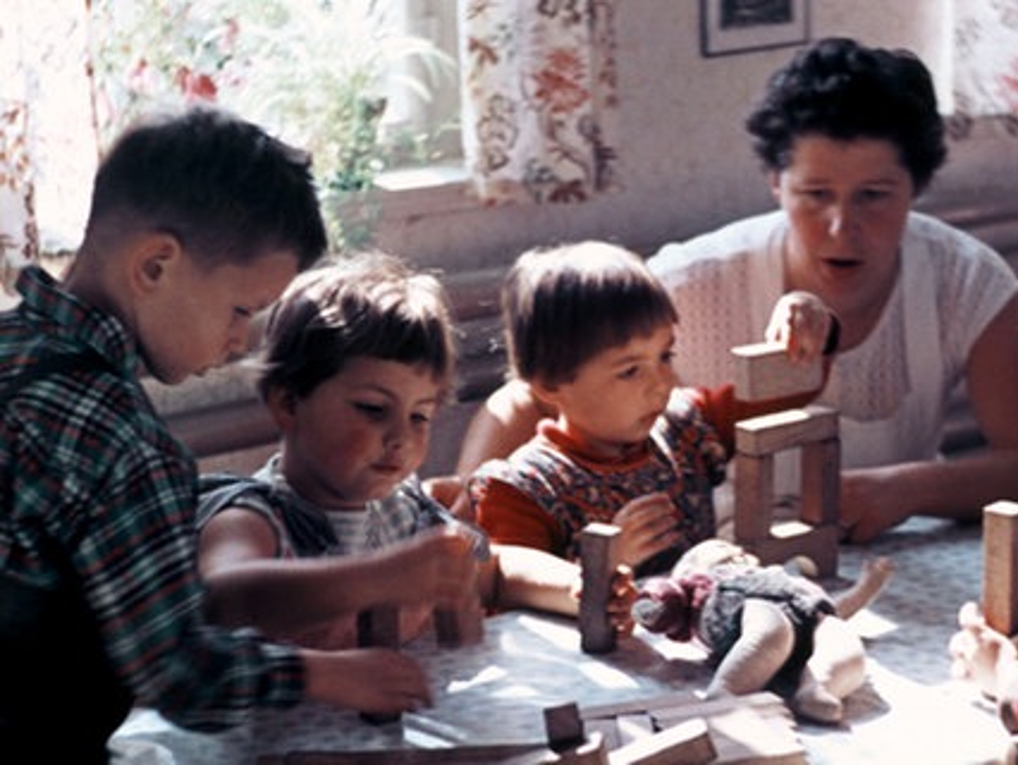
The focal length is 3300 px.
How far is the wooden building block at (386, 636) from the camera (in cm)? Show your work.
Edges: (378, 606), (378, 724)
True size ~ 8.4 cm
Size in the image = 724 - 606 = 118 px
Depth = focal length * true size / size in the image = 3300 * 8.4 / 118 = 234.9 cm
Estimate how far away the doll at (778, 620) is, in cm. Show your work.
Edges: (633, 605), (865, 659)
True size ~ 17.2 cm
Size in the image = sqrt((865 - 633)**2 + (659 - 605)**2) = 238 px
Depth = focal length * true size / size in the image = 3300 * 17.2 / 238 = 238.5 cm
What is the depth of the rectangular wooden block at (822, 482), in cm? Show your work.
Edges: (820, 441), (819, 527)
True size ~ 6.8 cm
Size in the image = sqrt((820 - 819)**2 + (527 - 441)**2) = 86 px
Depth = focal length * true size / size in the image = 3300 * 6.8 / 86 = 260.9 cm
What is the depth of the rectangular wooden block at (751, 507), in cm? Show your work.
Edges: (753, 455), (753, 549)
True size ~ 7.2 cm
Size in the image = 549 - 455 = 94 px
Depth = focal length * true size / size in the image = 3300 * 7.2 / 94 = 252.8 cm
